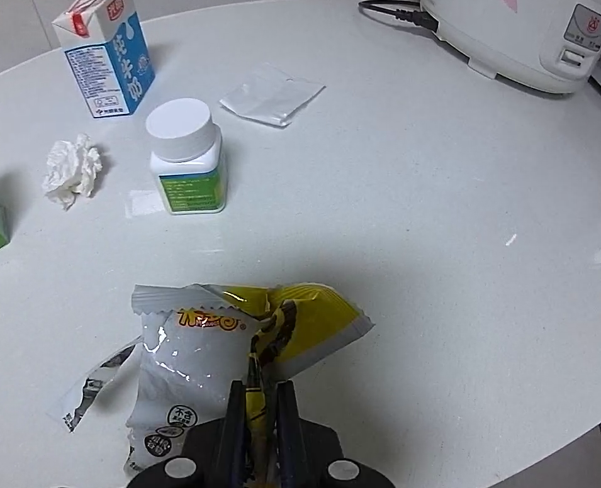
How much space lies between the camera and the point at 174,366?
123mm

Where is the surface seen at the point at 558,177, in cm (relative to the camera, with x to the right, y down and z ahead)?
(23.6, -7.0, 29.7)

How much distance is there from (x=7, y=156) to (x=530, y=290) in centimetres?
44.7

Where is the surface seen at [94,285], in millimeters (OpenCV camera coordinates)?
(-128, 23, 218)

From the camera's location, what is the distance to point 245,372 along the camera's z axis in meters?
0.122

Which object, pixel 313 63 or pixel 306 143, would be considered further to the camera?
pixel 313 63

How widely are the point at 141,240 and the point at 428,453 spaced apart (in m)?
0.214

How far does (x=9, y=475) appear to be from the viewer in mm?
148

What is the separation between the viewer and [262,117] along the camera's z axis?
11.73 inches

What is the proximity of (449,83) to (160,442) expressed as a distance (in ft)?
1.282

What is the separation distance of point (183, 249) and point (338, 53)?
0.267 metres

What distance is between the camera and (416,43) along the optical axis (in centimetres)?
39.6

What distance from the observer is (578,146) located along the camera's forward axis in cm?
32.9

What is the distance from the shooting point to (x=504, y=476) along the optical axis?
6.59 inches

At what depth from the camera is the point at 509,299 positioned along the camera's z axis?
0.227 meters

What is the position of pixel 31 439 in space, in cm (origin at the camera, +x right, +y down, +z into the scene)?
(-15.4, 10.8, 16.2)

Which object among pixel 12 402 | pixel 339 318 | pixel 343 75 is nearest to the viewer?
pixel 339 318

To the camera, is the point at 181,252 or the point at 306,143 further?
the point at 306,143

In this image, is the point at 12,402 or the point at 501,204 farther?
the point at 501,204

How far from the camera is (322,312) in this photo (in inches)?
4.51

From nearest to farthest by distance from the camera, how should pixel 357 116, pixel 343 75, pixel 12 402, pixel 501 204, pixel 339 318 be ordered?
pixel 339 318, pixel 12 402, pixel 501 204, pixel 357 116, pixel 343 75

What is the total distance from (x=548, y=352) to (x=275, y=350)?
19.8cm

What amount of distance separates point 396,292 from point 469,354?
5.8cm
